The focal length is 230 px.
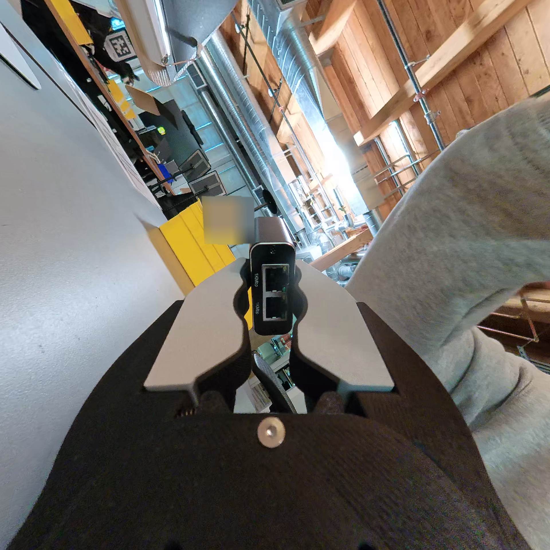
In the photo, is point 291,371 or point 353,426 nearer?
point 353,426

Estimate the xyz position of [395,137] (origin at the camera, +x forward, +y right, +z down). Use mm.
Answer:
(2919, 1520, -1741)

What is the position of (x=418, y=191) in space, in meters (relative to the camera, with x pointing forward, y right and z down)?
(0.165, 0.103, -0.060)

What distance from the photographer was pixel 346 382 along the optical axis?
0.208 ft

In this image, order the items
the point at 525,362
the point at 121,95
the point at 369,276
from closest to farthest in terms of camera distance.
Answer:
the point at 369,276
the point at 525,362
the point at 121,95

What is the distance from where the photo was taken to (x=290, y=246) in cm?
10.5

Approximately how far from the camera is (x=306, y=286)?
10.0 centimetres

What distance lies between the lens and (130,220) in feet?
1.01

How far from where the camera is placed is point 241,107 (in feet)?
15.94

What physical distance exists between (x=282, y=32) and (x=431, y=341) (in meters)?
3.55

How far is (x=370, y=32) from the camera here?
2.54 metres

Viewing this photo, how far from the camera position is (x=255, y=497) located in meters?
0.04

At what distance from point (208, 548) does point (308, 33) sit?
420.1 cm

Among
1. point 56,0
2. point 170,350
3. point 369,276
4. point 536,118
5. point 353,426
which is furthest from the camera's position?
point 56,0

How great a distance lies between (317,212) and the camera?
4.78 meters

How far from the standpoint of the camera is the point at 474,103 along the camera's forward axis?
2.08 meters

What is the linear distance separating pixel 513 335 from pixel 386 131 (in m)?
2.81

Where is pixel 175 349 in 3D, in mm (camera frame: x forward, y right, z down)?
(73, -31, 24)

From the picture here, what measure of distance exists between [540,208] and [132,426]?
0.558 ft

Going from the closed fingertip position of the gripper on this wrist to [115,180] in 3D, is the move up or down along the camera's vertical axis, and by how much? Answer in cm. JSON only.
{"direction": "up", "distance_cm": 13.9}

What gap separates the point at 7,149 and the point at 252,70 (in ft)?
19.64

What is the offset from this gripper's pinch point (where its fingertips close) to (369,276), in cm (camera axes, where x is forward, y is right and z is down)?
(5.6, 8.4, 1.1)

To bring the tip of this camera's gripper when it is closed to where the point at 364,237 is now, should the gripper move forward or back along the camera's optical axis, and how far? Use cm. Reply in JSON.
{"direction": "forward", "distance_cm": 323.3}

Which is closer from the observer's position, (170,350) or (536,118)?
(170,350)

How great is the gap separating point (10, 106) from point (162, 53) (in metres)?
0.17

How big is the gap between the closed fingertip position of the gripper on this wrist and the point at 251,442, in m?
0.11

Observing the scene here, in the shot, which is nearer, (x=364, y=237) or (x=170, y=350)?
(x=170, y=350)
